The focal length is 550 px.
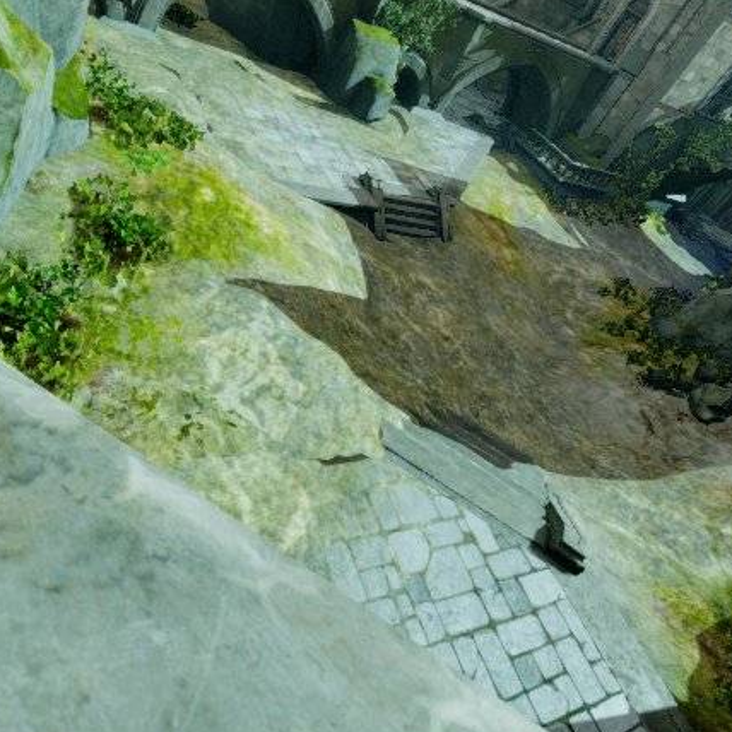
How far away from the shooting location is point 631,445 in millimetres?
15787

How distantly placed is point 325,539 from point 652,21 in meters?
33.0

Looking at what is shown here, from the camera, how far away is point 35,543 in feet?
2.14

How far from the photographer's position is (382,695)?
0.73 metres

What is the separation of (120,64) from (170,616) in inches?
787

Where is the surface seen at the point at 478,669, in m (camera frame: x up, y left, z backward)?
(-4.32, -1.56, -8.54)

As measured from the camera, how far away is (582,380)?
17.9 m

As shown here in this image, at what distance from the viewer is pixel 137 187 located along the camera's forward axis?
1080 cm

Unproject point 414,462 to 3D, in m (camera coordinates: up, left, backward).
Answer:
(-1.75, -0.86, -10.60)

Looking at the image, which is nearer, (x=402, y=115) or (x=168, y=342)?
(x=168, y=342)

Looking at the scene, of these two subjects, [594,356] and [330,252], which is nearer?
[330,252]

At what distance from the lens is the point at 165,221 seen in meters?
10.7

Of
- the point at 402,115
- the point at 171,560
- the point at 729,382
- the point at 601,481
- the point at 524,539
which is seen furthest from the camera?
the point at 402,115

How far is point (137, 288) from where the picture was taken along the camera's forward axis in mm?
9365

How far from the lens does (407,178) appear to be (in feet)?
66.0

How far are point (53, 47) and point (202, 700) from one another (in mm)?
12910

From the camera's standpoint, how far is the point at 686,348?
795 inches

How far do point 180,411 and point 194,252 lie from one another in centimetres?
356

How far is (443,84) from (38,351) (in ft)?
78.4

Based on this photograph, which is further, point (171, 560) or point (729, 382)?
point (729, 382)

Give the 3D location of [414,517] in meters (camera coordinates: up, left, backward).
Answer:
(-2.55, -0.79, -9.84)

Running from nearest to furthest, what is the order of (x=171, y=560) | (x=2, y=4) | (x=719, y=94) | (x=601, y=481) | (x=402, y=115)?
(x=171, y=560), (x=2, y=4), (x=601, y=481), (x=402, y=115), (x=719, y=94)

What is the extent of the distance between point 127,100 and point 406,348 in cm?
948
